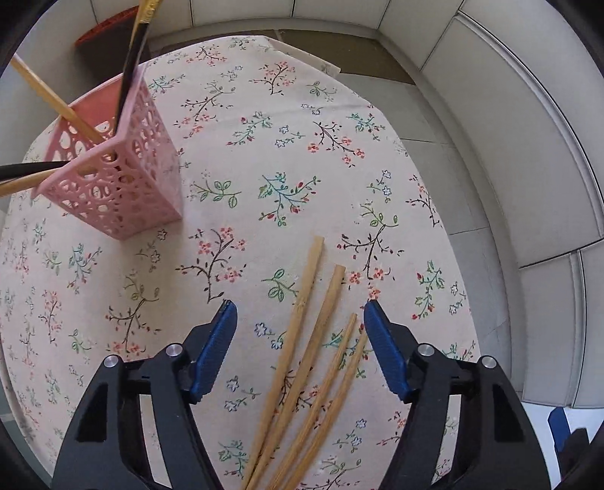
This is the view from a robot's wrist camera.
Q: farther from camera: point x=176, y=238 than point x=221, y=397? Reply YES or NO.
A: YES.
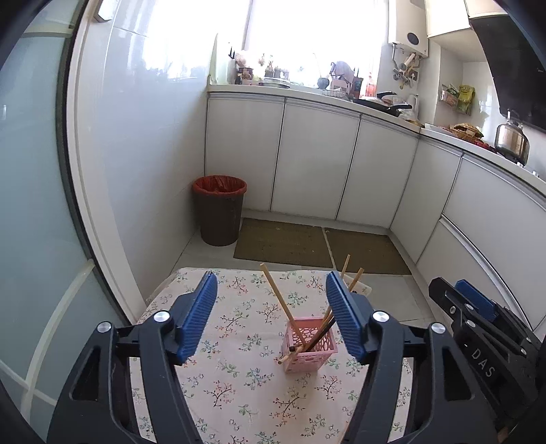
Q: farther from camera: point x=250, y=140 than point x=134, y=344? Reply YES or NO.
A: YES.
